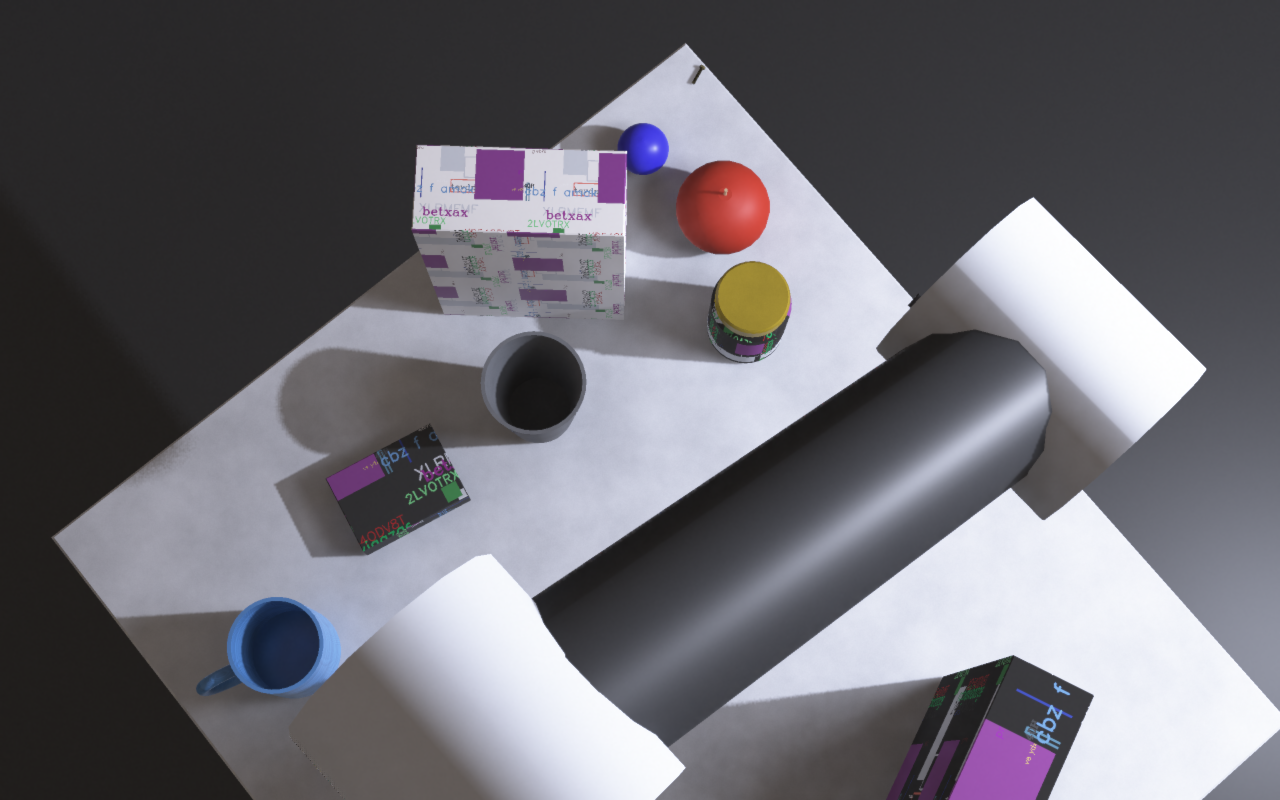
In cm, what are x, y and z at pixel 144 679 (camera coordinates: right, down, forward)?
(-59.4, 33.5, 215.2)

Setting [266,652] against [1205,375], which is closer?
[266,652]

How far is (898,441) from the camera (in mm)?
769

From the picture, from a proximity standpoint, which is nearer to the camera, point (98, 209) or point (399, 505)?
point (399, 505)

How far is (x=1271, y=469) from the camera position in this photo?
7.275 feet

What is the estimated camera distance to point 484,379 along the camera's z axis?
1.359 metres

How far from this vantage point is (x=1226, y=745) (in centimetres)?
140.9

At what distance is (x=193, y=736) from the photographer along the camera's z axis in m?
2.139

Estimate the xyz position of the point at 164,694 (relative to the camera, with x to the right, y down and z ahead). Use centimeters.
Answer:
(-56.9, 35.3, 214.8)

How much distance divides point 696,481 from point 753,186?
241 mm

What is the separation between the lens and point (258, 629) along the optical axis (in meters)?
1.410

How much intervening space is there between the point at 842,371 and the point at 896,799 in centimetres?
34.6

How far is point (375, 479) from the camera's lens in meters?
1.418

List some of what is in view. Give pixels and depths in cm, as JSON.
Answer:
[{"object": "mug", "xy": [277, 651], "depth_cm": 141.3}, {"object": "cup", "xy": [534, 385], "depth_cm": 145.9}]

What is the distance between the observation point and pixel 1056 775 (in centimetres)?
114.5

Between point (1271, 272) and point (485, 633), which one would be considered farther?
point (1271, 272)

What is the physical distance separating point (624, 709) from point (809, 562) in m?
0.104

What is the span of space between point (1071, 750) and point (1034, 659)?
75 mm
